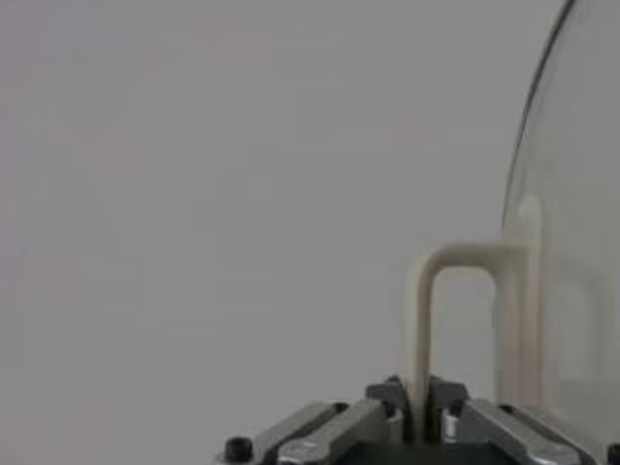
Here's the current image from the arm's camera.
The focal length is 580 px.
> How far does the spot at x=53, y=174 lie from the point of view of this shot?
From the lens, the spot at x=53, y=174 is about 0.680 meters away.
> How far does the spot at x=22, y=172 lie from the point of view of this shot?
From where the picture was taken, the spot at x=22, y=172 is about 0.676 meters away.
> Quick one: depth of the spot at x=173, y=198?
Relative to the camera, the spot at x=173, y=198 sits at a depth of 0.654 meters.
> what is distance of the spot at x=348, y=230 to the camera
The picture puts the spot at x=348, y=230 at a depth of 0.610 meters.
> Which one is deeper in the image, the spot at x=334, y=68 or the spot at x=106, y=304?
Out of the spot at x=106, y=304 and the spot at x=334, y=68, the one further from the camera is the spot at x=106, y=304.
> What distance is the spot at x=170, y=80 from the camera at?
The spot at x=170, y=80 sits 0.636 meters from the camera.
